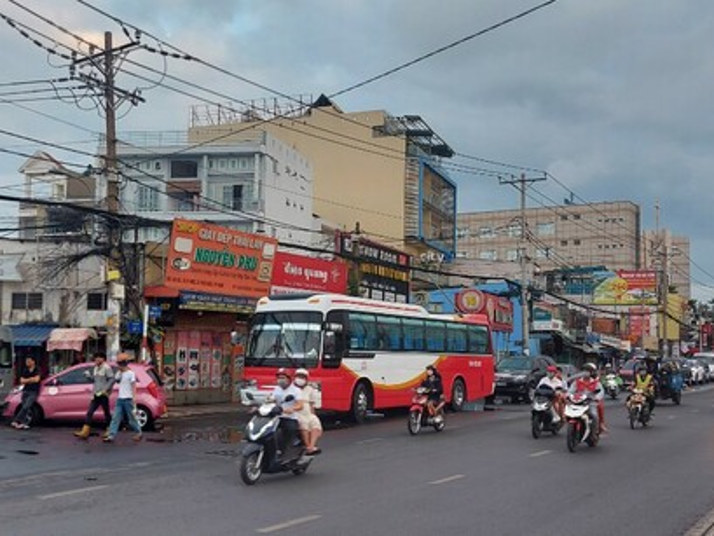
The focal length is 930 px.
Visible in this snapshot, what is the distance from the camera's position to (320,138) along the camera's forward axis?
65.6 meters

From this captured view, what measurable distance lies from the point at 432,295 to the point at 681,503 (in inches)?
1846

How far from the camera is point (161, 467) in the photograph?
14.0 m

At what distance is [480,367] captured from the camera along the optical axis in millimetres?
31546

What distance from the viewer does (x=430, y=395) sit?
2142cm

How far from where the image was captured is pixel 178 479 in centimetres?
1265

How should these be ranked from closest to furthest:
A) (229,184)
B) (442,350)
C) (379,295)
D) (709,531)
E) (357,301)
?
1. (709,531)
2. (357,301)
3. (442,350)
4. (379,295)
5. (229,184)

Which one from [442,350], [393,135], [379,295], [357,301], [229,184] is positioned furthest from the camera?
[393,135]

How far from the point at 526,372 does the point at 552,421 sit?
53.1 feet

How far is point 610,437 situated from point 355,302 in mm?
7064

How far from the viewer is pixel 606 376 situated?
124 ft

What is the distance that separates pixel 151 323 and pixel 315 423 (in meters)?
15.2

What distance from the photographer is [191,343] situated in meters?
30.7

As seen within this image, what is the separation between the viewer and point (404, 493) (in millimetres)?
11869

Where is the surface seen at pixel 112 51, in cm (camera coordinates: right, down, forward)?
(-639, -567, 2396)

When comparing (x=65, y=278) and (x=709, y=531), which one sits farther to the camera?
(x=65, y=278)

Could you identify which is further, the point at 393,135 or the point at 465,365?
the point at 393,135

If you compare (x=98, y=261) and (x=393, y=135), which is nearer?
(x=98, y=261)

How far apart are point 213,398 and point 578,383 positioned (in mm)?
16610

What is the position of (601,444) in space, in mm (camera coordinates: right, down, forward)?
(4863, 3522, 19003)

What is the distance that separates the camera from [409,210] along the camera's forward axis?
217 feet

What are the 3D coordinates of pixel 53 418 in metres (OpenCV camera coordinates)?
(-7.13, 3.53, 21.38)

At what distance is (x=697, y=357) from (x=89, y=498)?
58.6 meters
